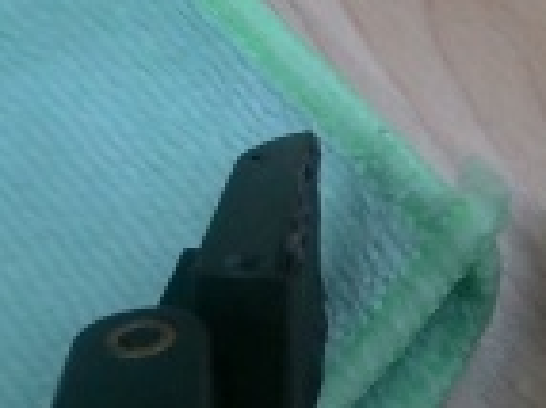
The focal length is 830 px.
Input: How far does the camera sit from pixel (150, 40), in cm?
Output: Somewhere near 11.3 centimetres.
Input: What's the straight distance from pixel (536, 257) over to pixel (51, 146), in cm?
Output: Estimated: 6.6 centimetres.
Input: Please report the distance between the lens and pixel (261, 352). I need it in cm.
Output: Pixel (261, 352) sits about 7.0 centimetres away.
